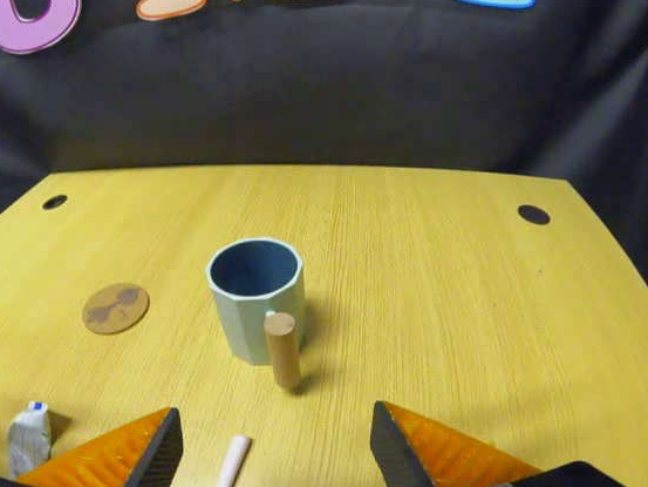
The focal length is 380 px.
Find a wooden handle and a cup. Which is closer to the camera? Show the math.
Wooden handle: at (280, 322), depth ≈ 25.1 cm
Cup: at (254, 269), depth ≈ 35.3 cm
Comparison: 25.1 < 35.3
Answer: wooden handle
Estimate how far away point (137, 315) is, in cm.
40.0
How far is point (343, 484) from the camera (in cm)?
22.9
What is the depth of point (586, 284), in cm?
34.7
